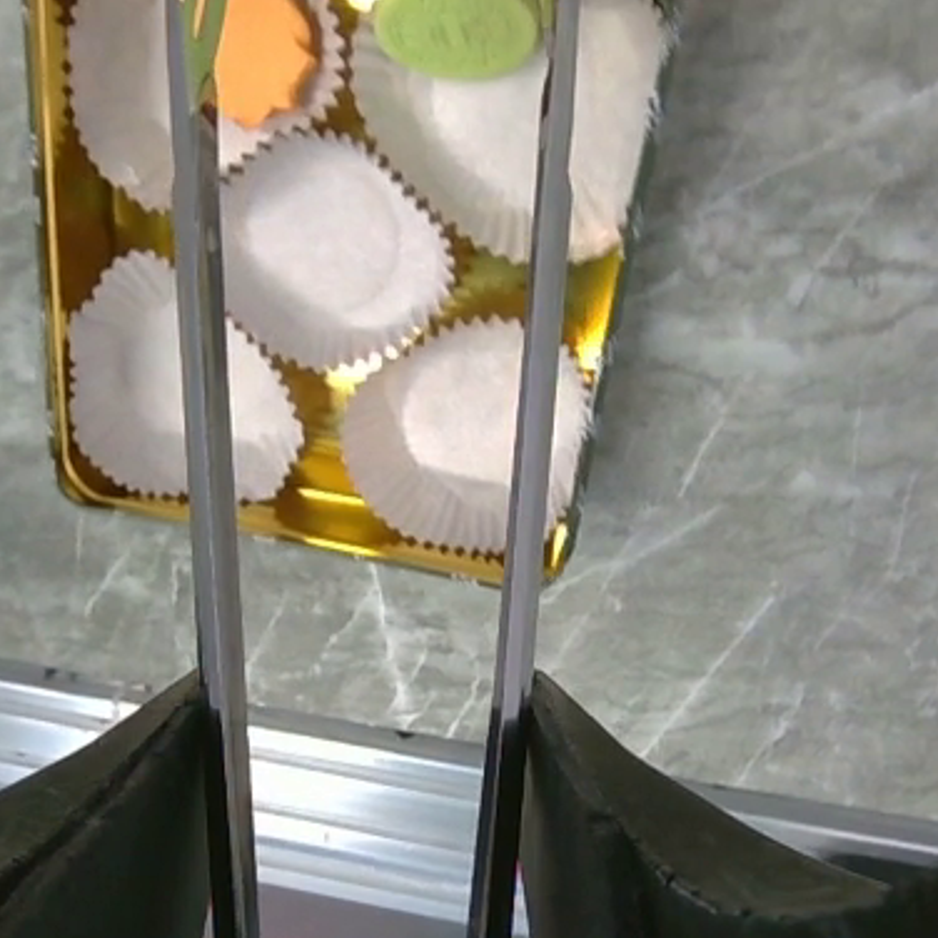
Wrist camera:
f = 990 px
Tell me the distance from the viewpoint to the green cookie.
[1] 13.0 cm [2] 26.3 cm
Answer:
[2]
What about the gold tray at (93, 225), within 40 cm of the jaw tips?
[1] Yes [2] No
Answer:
[1]
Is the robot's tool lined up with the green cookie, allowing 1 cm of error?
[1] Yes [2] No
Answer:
[2]
